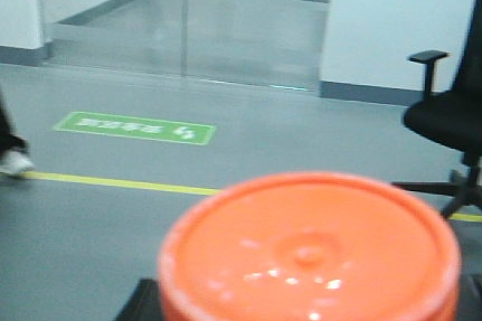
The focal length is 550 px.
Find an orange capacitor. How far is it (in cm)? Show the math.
Position in the image: (310, 303)
Edge pixels: (163, 310), (455, 310)
Apparent span = 455 - 163 = 292 px
Actual span ≈ 4.0 cm
Depth = focal length · actual span / apparent span = 550 · 4.0 / 292 = 7.5 cm
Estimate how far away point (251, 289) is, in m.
0.076
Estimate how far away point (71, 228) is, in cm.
188.9
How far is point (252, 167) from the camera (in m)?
2.449
